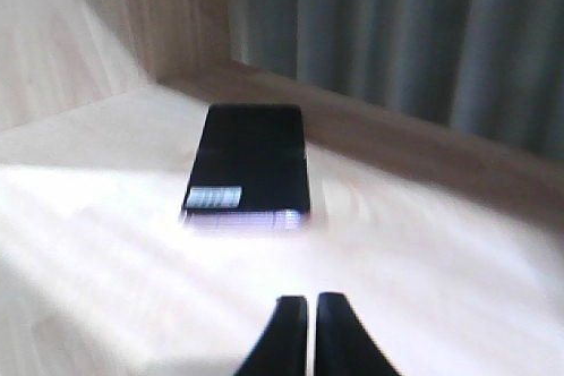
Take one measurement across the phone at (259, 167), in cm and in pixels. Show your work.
Physical span ≈ 7.7 cm
Edge pixels: (191, 167), (307, 167)
Span in pixels = 307 − 191 = 116 px
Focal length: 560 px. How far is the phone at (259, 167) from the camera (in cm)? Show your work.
Depth = focal length × physical span / span in pixels = 560 × 7.7 / 116 = 37.2 cm
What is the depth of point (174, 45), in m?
0.518
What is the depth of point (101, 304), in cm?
27.1
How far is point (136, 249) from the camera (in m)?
0.308
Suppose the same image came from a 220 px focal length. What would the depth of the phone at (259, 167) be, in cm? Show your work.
Depth = focal length × physical span / span in pixels = 220 × 7.7 / 116 = 14.6 cm
